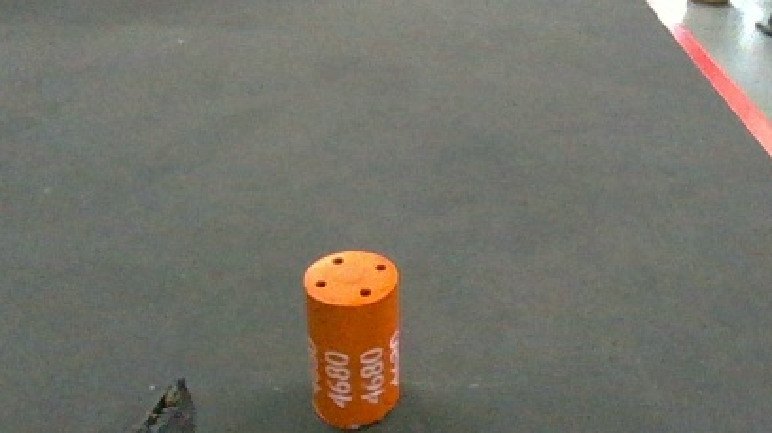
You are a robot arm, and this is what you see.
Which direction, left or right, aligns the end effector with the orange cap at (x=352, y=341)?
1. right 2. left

2

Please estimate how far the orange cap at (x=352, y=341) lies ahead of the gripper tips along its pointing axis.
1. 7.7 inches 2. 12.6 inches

1

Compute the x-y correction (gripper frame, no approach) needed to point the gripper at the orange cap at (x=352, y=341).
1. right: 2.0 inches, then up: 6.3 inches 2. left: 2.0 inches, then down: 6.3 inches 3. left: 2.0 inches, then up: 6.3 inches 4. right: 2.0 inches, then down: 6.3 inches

2

